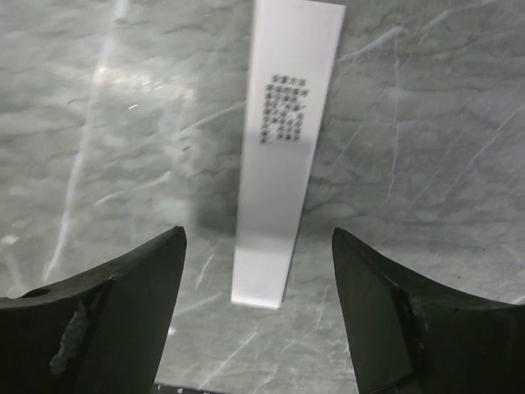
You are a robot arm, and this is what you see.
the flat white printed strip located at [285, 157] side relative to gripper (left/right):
right
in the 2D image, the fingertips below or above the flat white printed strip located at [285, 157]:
below
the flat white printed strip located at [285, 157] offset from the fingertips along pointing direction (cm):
2
